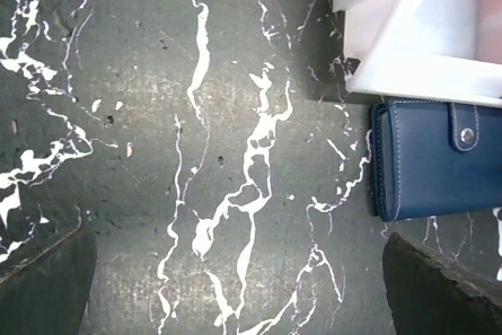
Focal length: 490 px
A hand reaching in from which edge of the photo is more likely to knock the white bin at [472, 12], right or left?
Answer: right
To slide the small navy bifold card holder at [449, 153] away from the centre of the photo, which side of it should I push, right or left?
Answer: left
